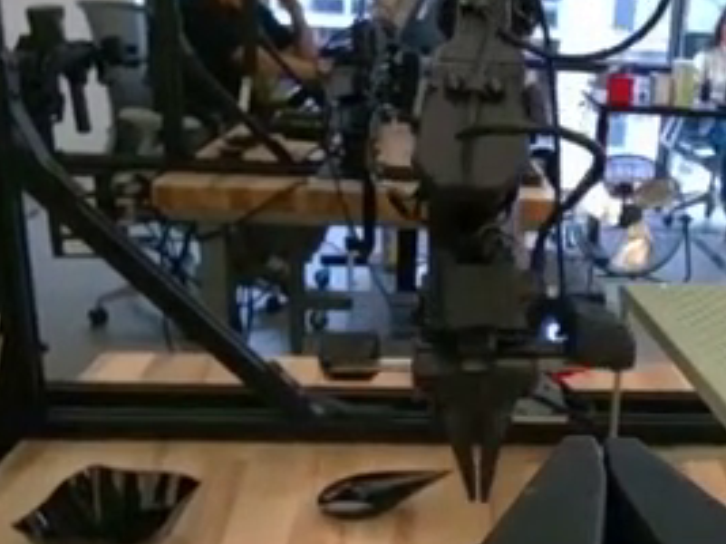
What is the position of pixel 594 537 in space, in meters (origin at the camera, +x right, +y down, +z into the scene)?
(0.020, 0.023, 0.074)

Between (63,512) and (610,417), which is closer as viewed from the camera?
(63,512)

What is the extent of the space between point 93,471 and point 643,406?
44.6cm

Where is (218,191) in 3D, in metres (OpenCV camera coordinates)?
(-0.256, -0.146, 1.739)

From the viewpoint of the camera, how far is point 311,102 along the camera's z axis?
1.789 m

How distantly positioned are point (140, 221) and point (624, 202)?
7.633 ft

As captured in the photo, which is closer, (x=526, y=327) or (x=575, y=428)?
(x=526, y=327)

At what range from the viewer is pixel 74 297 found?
3.403 m

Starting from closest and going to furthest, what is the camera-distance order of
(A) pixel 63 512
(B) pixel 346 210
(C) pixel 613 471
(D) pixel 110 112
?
(C) pixel 613 471 < (A) pixel 63 512 < (B) pixel 346 210 < (D) pixel 110 112

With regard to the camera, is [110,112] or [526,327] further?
[110,112]

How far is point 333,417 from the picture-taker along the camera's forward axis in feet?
2.432

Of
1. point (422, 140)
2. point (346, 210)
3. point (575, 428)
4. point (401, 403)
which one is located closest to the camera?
point (422, 140)

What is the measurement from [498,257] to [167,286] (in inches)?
12.28

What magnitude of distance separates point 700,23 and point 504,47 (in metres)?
4.257

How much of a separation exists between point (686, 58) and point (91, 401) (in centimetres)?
413.2

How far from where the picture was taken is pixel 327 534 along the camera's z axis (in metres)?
0.610

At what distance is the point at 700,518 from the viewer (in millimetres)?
76

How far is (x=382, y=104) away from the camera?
5.748ft

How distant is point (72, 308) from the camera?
10.761ft

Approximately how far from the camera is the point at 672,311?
1.960 feet

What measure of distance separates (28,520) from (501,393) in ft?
1.002

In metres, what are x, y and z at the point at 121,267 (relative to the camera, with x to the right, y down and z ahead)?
(-0.175, -0.001, 0.706)

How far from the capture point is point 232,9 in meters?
2.728
